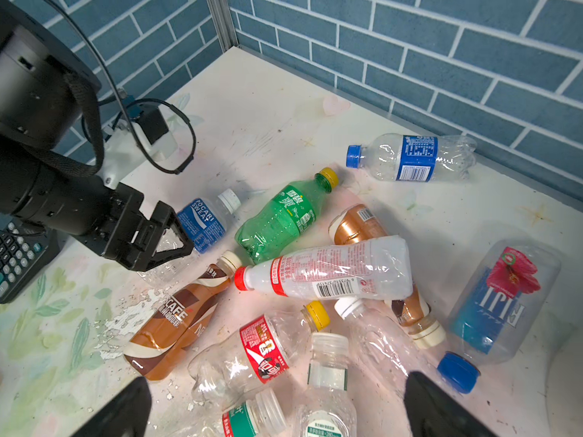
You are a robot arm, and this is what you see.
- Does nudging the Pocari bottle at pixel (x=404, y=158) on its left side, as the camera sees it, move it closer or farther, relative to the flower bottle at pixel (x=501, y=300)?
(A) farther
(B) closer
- B
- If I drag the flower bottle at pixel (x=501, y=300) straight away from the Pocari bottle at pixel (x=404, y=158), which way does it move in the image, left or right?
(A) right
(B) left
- A
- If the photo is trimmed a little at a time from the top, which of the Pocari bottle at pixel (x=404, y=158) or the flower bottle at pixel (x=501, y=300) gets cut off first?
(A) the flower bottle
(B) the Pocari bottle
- B
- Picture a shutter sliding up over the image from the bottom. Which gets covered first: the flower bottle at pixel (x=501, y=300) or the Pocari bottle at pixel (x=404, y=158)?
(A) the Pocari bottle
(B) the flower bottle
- B
